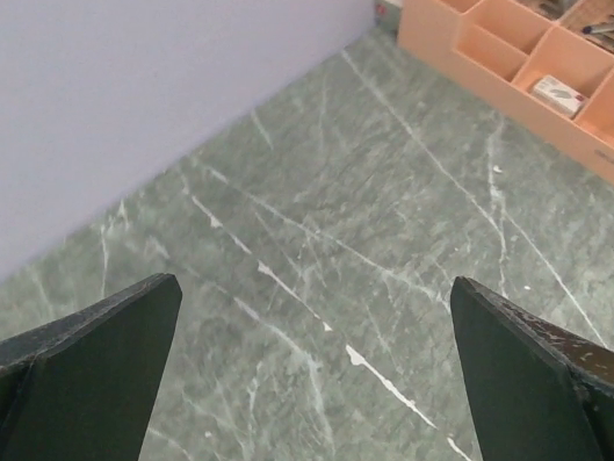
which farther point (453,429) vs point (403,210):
point (403,210)
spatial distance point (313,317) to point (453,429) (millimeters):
151
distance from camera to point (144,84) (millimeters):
463
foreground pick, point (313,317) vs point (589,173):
point (313,317)
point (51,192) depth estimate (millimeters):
466
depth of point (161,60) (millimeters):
461
